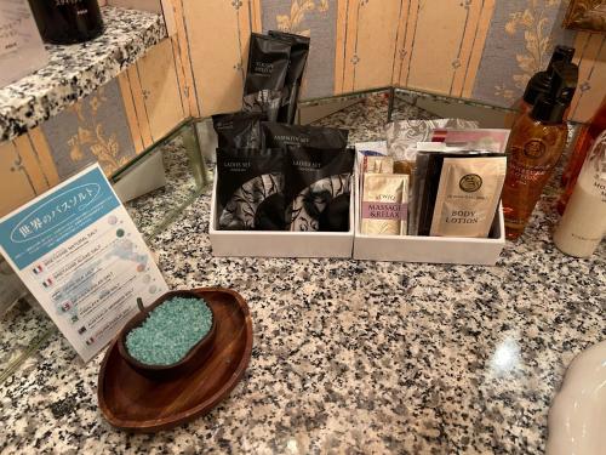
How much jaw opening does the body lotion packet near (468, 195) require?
6.3 cm

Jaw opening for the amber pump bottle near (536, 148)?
5.6 cm

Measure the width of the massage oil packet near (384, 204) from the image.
5.0 cm

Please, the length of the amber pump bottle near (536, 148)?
19.4 cm

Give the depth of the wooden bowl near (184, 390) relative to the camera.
62.6 cm

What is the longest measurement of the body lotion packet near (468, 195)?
9.0 cm

